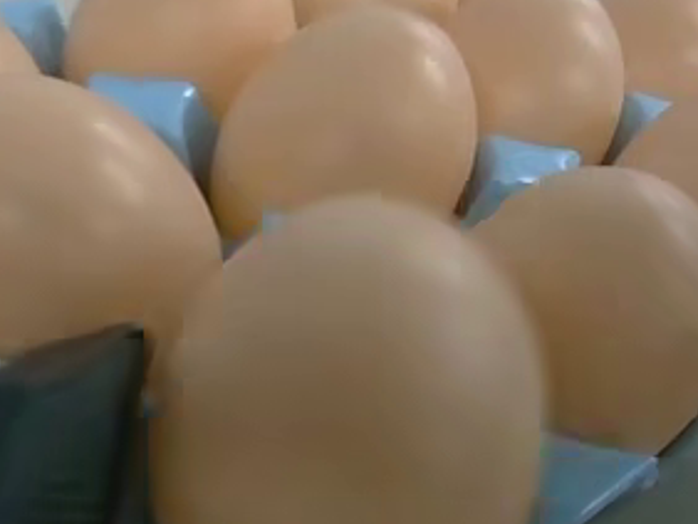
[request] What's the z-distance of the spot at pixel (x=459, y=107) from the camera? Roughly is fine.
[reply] About 167 millimetres.
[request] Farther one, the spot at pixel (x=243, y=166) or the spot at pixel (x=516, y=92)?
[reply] The spot at pixel (x=516, y=92).
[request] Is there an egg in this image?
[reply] Yes.
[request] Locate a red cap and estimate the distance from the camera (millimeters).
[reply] No red cap in this image.
